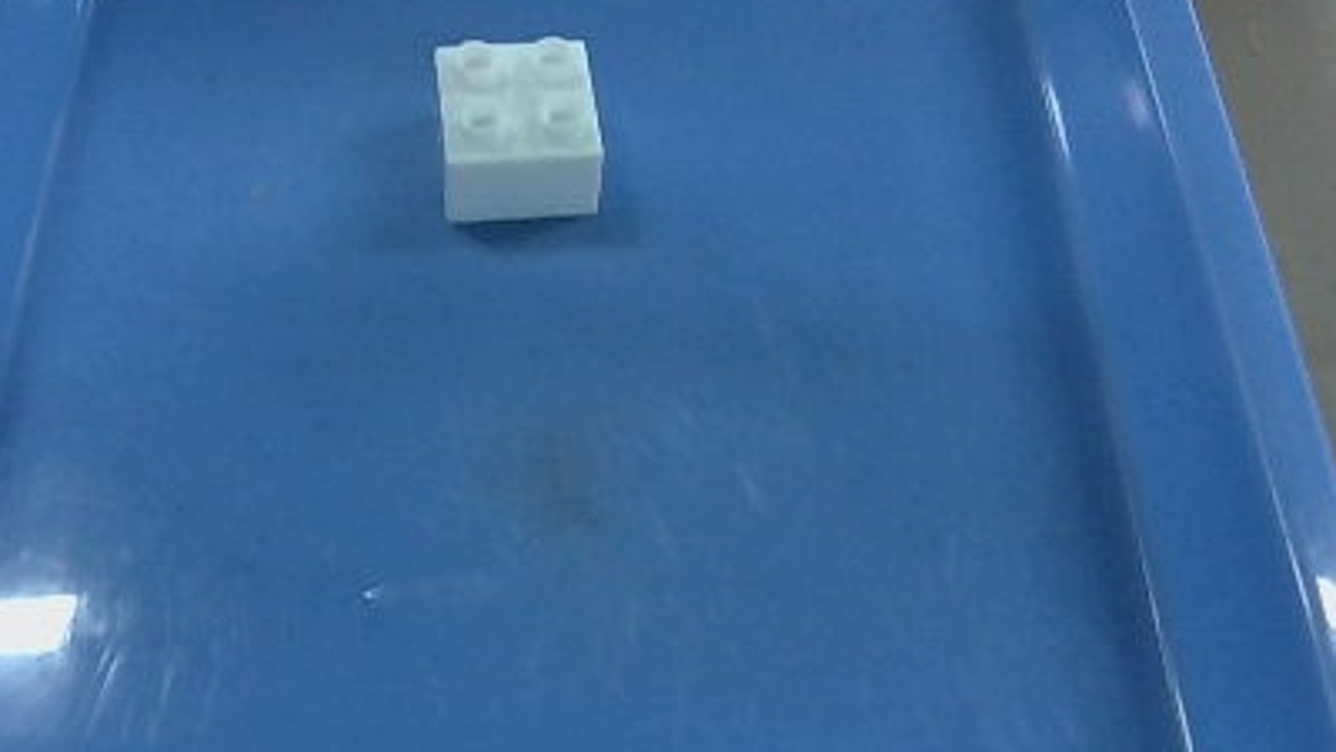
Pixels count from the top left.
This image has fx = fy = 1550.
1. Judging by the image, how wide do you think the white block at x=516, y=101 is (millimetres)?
31 mm
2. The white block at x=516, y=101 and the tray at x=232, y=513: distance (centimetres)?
10 cm
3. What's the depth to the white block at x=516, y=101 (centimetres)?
32 cm
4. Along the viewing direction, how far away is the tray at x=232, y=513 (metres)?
0.29 m
